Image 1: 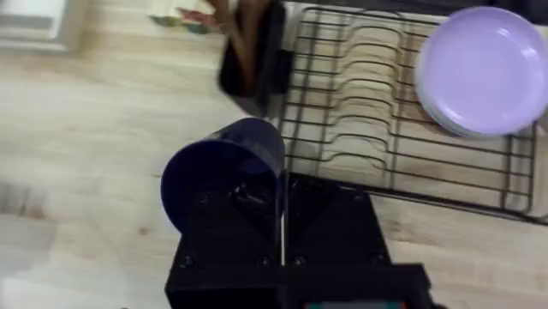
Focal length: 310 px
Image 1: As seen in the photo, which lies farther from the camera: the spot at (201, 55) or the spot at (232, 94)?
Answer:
spot at (201, 55)
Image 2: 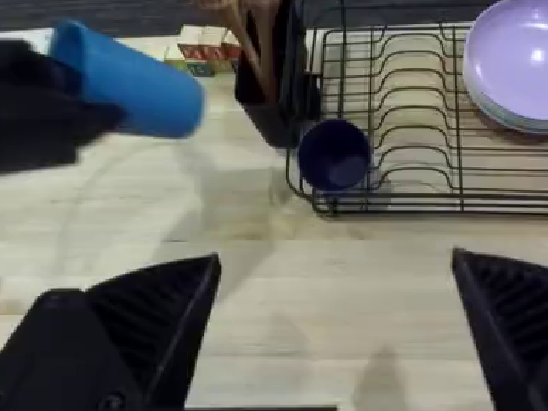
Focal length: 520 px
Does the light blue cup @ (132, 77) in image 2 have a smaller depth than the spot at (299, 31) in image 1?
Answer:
Yes.
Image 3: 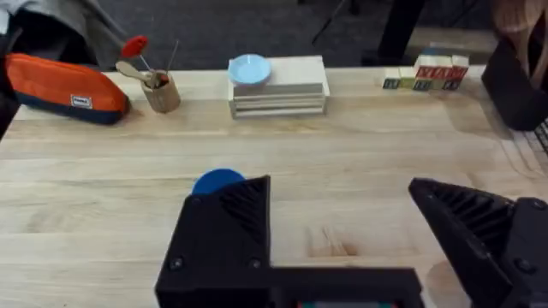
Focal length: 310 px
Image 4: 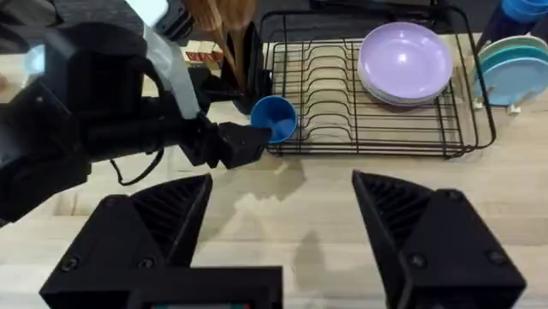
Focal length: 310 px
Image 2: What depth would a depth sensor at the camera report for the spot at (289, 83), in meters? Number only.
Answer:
0.580
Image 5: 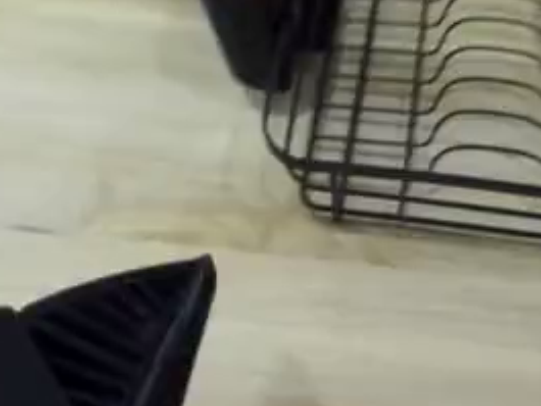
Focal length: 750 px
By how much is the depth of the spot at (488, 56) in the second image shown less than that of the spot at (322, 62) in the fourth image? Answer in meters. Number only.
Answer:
0.098
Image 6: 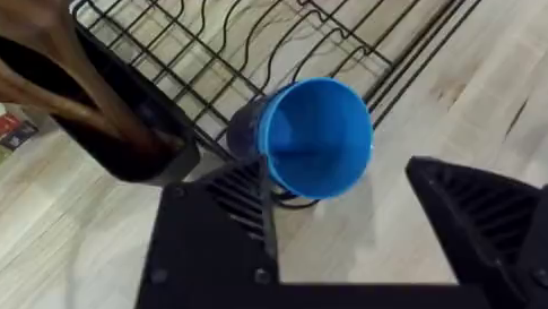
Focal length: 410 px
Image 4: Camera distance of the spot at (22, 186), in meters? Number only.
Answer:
0.253
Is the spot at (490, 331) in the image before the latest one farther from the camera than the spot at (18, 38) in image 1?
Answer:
No.
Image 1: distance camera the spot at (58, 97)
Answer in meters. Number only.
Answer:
0.521
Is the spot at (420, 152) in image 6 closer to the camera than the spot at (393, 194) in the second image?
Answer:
Yes.
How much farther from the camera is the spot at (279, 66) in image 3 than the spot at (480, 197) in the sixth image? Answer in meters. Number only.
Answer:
0.451
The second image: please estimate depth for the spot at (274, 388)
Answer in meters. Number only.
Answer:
0.555
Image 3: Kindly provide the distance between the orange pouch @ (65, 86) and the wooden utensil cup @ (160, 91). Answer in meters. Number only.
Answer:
0.169
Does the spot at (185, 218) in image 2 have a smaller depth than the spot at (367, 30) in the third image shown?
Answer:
Yes.
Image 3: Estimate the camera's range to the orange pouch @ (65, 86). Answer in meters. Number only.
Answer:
0.564
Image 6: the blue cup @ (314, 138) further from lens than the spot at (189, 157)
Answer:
Yes.
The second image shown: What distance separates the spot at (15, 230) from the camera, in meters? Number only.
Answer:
0.696
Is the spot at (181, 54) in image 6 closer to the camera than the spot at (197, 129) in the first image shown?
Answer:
Yes.
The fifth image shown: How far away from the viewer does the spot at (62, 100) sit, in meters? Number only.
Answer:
0.558
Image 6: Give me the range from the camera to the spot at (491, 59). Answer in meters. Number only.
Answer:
0.446
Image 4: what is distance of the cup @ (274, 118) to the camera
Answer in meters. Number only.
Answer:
0.569
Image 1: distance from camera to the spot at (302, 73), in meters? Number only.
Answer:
0.500
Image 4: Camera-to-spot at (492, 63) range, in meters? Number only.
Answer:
0.550
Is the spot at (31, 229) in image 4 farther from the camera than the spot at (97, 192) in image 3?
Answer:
Yes.
